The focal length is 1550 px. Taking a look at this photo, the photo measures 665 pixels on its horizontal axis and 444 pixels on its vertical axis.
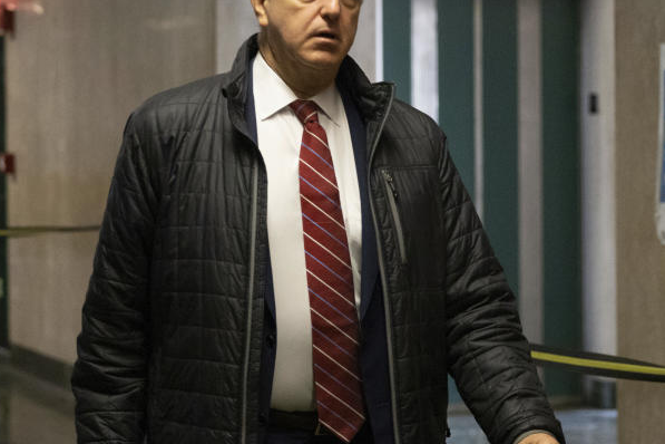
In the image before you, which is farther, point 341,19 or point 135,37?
point 135,37

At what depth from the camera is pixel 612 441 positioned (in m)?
7.47

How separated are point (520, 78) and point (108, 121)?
224 cm

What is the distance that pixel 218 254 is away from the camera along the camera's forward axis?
2471 millimetres

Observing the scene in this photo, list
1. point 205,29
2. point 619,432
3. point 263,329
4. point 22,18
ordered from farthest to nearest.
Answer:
point 22,18
point 205,29
point 619,432
point 263,329

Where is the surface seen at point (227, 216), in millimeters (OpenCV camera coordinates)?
(-167, -8, 2476)

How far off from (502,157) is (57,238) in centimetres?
276

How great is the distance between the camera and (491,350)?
2583mm

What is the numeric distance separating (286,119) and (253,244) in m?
0.25

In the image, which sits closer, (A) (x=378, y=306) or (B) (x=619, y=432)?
(A) (x=378, y=306)

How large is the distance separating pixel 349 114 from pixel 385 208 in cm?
20

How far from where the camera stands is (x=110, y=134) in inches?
329

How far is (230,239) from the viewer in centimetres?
247

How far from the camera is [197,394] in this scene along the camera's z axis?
2.47 m

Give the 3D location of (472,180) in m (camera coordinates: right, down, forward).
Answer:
(0.75, -0.22, 8.36)

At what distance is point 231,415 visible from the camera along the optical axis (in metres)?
2.43

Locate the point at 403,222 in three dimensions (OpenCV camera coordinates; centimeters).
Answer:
(12, 0, 255)

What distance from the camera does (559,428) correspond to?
8.26ft

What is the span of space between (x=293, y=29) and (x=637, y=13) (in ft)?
7.52

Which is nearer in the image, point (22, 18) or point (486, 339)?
point (486, 339)

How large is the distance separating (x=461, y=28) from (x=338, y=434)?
6.04m

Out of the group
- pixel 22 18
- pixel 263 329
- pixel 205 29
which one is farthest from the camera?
pixel 22 18

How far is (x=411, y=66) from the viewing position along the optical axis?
823 cm
